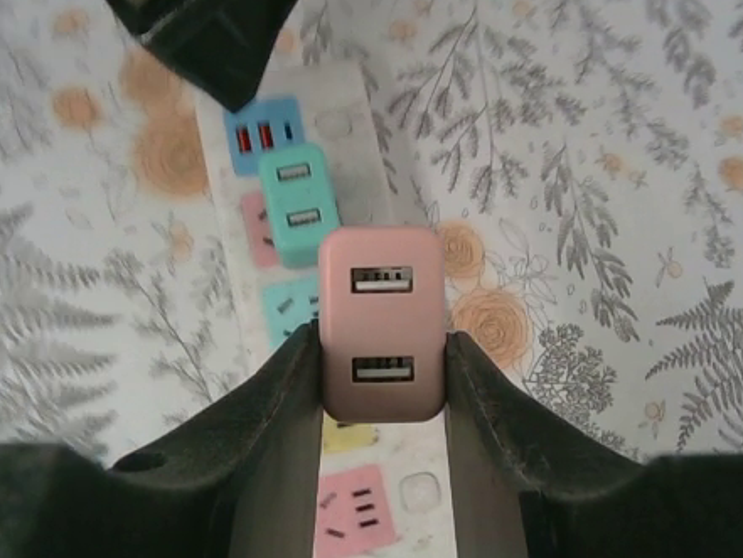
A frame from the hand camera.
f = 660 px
Question: If a fog effect that thickens with distance were added to this image, which of the teal plug at (295, 177) or the pink plug at (381, 273) would stay more clearly visible?
Answer: the pink plug

Question: Would the camera flash's light be weaker by the time it reached the teal plug at (295, 177) than at the pink plug at (381, 273)?
Answer: yes

